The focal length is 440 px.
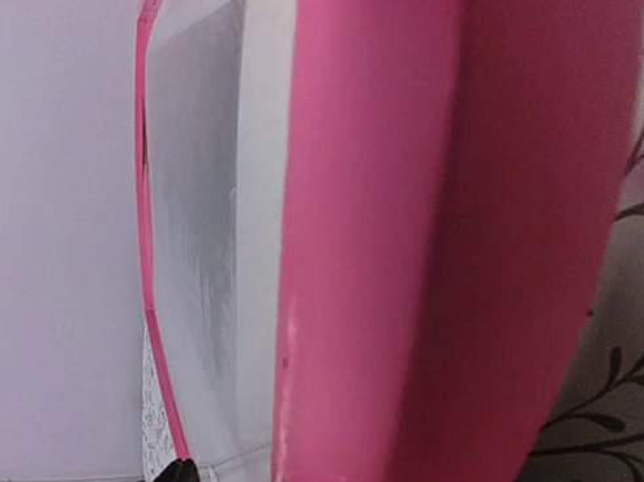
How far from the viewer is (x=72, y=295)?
566 mm

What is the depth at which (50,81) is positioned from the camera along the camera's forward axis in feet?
1.53

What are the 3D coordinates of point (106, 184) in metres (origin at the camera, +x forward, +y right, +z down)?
(0.543, -0.288, -0.078)

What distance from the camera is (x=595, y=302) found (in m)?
0.08

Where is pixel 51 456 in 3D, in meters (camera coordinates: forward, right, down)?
(0.620, -0.479, 0.379)

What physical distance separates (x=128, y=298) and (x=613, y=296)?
0.64 metres

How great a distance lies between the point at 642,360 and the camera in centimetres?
6.7

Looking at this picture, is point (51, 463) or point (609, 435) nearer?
point (609, 435)

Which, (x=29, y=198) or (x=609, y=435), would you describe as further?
(x=29, y=198)

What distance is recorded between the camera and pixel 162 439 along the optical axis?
486mm

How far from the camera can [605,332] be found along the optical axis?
7.5 cm

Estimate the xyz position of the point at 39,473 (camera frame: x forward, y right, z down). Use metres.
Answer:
(0.616, -0.514, 0.420)

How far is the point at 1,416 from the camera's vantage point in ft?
1.83

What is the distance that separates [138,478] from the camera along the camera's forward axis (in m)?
0.71

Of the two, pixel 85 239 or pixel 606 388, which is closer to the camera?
pixel 606 388

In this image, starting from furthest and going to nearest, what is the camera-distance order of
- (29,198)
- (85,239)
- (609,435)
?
(85,239), (29,198), (609,435)

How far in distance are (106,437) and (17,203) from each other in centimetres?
42.8

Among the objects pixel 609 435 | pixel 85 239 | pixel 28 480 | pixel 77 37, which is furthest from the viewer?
pixel 28 480

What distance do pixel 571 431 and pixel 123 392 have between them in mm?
717

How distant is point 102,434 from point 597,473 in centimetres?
78.4

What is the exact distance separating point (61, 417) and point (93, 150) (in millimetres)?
443

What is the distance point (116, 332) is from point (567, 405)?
65.4cm

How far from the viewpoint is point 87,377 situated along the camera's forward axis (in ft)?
2.01
